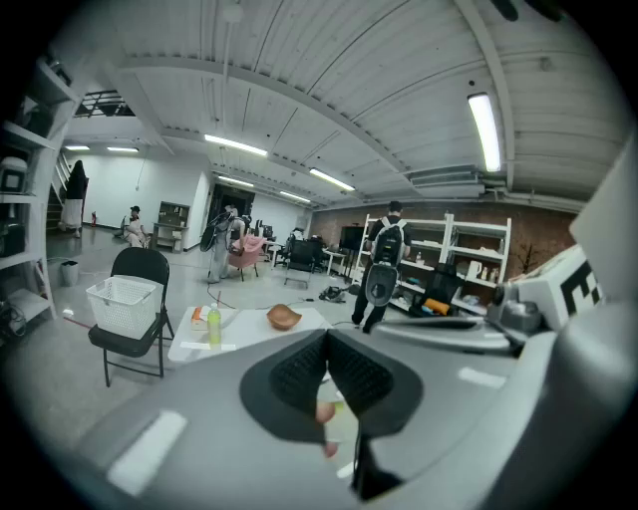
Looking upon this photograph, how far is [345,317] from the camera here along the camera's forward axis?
2140mm

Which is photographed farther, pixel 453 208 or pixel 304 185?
pixel 304 185

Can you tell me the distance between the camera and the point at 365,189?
14.108 ft

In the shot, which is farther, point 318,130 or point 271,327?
point 318,130

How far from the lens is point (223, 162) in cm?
375.5

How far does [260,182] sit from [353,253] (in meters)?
4.051

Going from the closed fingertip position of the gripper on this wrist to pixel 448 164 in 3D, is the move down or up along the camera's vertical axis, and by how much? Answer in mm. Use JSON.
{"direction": "up", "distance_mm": 1647}

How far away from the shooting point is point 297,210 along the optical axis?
5.973m

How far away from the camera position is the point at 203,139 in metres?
2.189

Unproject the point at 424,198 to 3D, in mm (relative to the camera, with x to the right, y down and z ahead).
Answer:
(2378, -1339, 3045)

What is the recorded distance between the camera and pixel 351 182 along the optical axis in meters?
4.021

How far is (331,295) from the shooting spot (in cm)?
279.0

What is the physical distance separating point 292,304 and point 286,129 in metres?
2.988

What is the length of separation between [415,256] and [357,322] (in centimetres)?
220.3

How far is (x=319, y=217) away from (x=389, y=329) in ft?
21.166

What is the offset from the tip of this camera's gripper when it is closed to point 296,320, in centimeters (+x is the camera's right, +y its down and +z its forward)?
(-19.2, 39.4, 86.3)

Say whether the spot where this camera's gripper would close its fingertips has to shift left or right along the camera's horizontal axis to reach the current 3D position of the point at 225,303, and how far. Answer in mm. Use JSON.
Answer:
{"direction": "left", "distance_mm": 1280}

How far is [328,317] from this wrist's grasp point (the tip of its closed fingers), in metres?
2.119

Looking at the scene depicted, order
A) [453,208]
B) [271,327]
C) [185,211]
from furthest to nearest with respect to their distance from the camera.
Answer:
[185,211], [453,208], [271,327]

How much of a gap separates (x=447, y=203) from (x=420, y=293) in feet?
6.789

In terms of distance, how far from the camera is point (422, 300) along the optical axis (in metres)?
1.999

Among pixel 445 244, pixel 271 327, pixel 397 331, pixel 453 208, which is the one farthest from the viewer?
pixel 453 208

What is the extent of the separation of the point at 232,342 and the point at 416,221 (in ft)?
10.506

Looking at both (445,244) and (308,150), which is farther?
(308,150)

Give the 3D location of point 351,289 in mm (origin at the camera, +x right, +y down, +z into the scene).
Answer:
(647, 798, 3409)

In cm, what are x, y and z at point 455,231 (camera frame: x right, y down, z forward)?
(247.4, -44.5, 227.9)

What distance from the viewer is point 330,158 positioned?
298.8 cm
